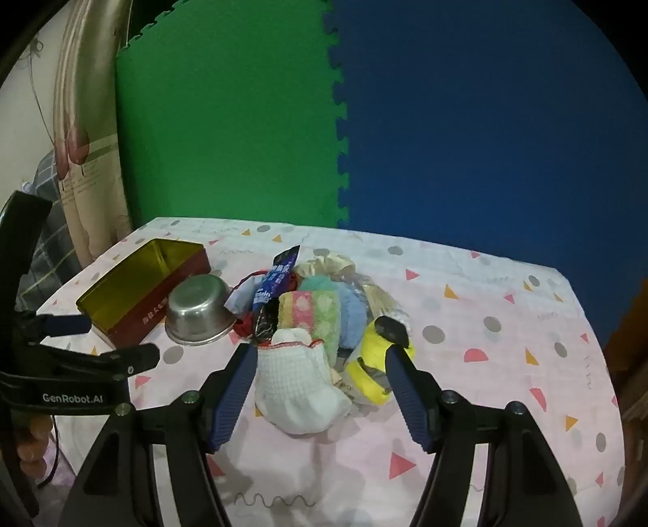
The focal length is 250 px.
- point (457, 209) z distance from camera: 43 centimeters
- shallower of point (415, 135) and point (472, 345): point (472, 345)
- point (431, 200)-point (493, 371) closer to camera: point (493, 371)
